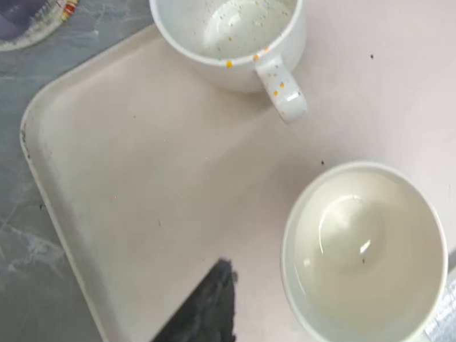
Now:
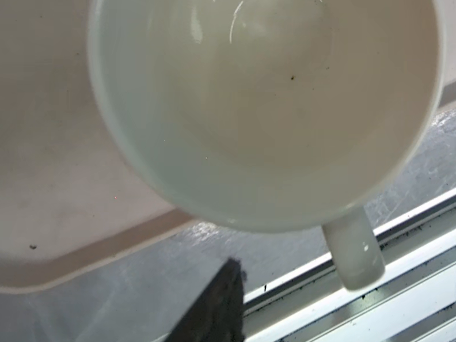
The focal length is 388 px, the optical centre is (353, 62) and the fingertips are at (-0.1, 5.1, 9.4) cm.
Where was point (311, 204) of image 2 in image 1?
[396, 335]
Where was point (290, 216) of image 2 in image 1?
out of view
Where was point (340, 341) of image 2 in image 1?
out of view
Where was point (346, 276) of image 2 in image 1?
out of view
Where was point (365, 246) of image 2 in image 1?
out of view
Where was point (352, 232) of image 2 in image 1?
out of view
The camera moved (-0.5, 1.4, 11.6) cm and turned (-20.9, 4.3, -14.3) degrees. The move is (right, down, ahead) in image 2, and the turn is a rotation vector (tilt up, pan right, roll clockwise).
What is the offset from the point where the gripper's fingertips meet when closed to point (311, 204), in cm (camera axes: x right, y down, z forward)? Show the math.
Match in image 1: (396, 335)
Lens distortion: small, but non-square pixels can throw off triangulation
Depth by eye ~ 9.8 cm
Right of the camera ~ -1.1 cm
Down from the camera ~ 3.4 cm
Offset = (right, down, depth) - fingertips = (-1.1, 3.4, 9.8) - (-0.1, 5.1, 9.4) = (-1.0, -1.7, 0.4) cm
Between the fingers? maybe
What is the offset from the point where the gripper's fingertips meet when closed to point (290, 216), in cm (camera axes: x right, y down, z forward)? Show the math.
Match in image 1: out of view, so can't triangulate
Depth by eye ~ 9.4 cm
Right of the camera ~ -1.5 cm
Down from the camera ~ 3.5 cm
Offset = (right, down, depth) - fingertips = (-1.5, 3.5, 9.4) - (-0.1, 5.1, 9.4) = (-1.4, -1.6, 0.0) cm
Between the fingers? maybe
